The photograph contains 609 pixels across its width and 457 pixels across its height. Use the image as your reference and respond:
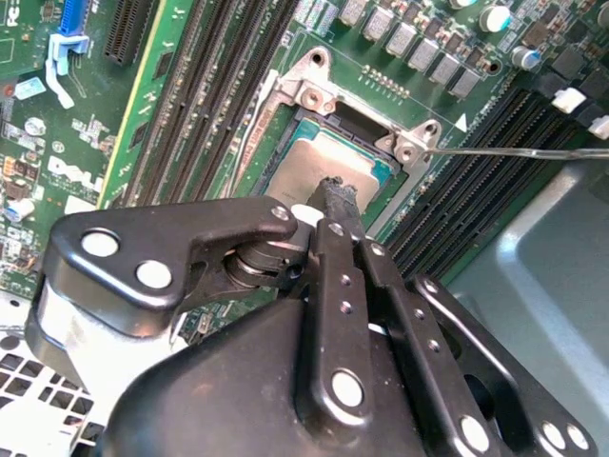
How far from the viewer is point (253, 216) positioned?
103 mm

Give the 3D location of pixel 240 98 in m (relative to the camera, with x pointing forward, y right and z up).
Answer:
(0.153, -0.026, 0.052)

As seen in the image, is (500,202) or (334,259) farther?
(500,202)

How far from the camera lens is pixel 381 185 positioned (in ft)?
0.550

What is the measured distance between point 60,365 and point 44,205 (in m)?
0.135

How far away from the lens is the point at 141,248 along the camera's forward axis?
0.237 ft

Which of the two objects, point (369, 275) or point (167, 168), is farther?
point (167, 168)

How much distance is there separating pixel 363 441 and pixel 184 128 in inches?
5.37

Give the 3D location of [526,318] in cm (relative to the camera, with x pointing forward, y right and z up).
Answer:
(15.5, 9.3, -3.8)

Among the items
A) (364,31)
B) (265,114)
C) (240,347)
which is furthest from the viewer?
(265,114)

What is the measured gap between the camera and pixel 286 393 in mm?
62

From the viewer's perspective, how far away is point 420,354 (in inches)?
3.10

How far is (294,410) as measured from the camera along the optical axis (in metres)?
0.060

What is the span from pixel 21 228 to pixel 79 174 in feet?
0.161

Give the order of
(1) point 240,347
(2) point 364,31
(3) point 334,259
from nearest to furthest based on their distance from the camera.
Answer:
(1) point 240,347 < (3) point 334,259 < (2) point 364,31

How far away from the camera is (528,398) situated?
0.088 meters

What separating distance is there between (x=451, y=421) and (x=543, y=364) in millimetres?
100

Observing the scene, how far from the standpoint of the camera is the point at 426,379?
73 millimetres

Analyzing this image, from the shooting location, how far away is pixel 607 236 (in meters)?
0.145

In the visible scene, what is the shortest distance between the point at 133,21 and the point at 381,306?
0.420ft

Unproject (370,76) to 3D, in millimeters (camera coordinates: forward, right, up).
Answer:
(149, 27, 60)

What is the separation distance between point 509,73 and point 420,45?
41mm

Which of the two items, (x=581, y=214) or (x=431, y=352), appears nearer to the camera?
(x=431, y=352)
